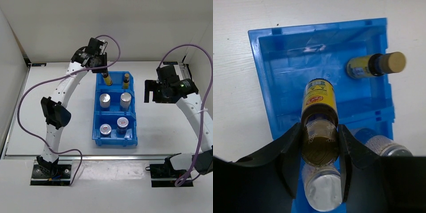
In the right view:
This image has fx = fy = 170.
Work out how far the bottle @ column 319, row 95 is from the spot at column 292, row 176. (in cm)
Around 9.2 centimeters, point to point.
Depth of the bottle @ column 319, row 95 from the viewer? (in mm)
Roughly 179 millimeters.
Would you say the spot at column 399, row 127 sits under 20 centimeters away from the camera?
no
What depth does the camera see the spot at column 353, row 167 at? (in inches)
2.7 inches or so.
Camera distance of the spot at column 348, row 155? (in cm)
Depth: 8.2 centimeters.
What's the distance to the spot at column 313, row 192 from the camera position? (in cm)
23.6 centimeters or so.
